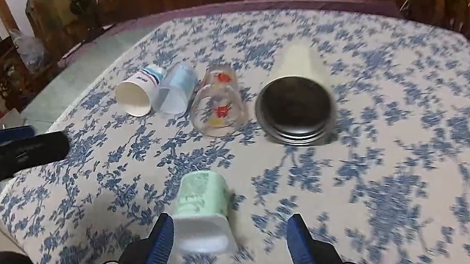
For the paper cup near (137, 92) and the small green cup near (203, 194), which is farther from the camera? Use a full sentence.
Answer:
Of the paper cup near (137, 92) and the small green cup near (203, 194), the one farther from the camera is the paper cup.
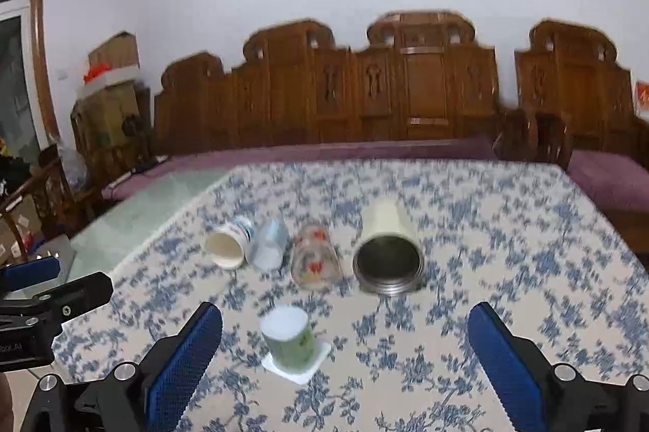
For the paper cup near (229, 243) and the white coaster near (322, 349), which is farther from the camera? Use a full sentence.
Answer:
Of the paper cup near (229, 243) and the white coaster near (322, 349), the one farther from the camera is the paper cup.
